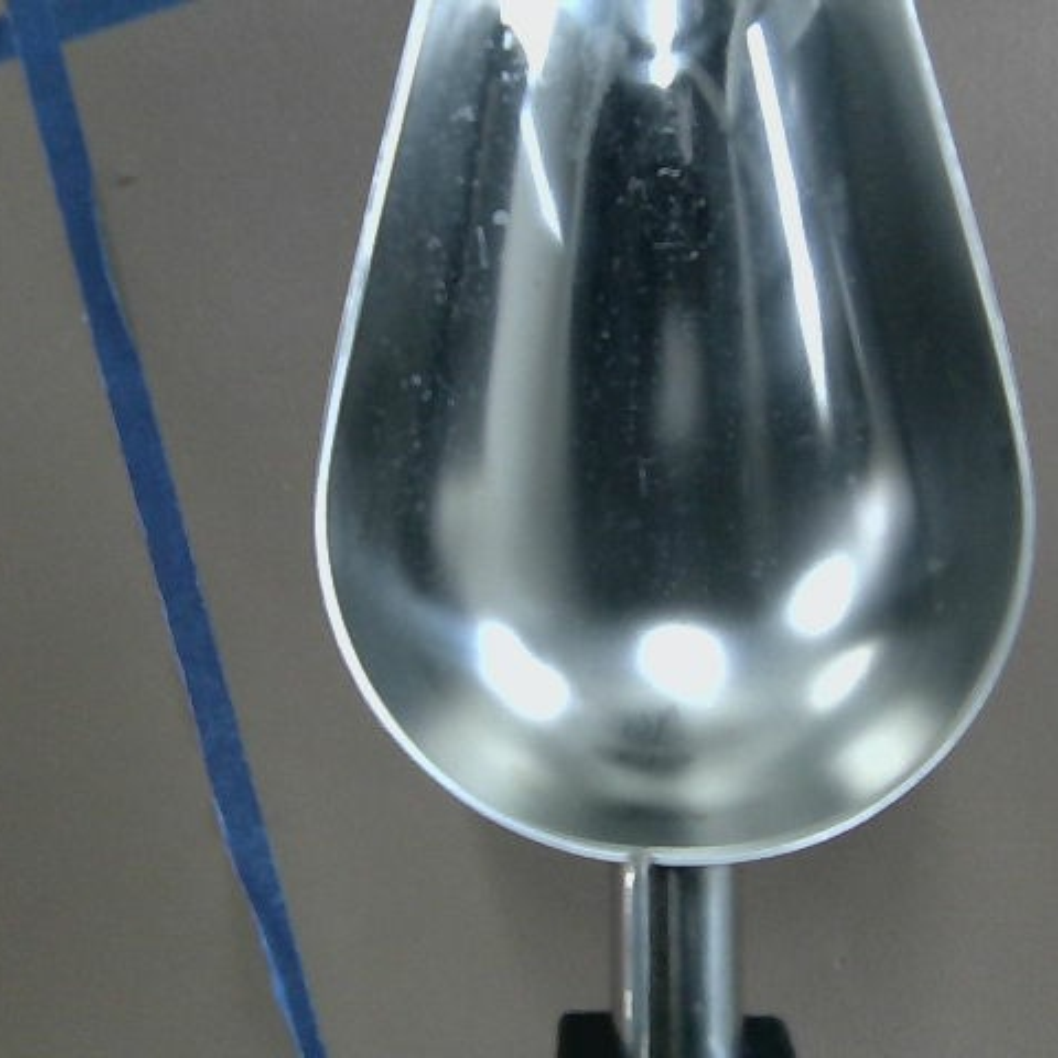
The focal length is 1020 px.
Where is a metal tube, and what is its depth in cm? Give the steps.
Location: (675, 992)
Opposite edges: (618, 957), (735, 957)
Apparent span = 735 - 618 = 117 px
Physical span ≈ 1.6 cm
Distance = focal length × physical span / apparent span = 1020 × 1.6 / 117 = 13.9 cm
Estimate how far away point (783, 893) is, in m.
0.224
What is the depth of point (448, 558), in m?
0.177
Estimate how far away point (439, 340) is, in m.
0.180
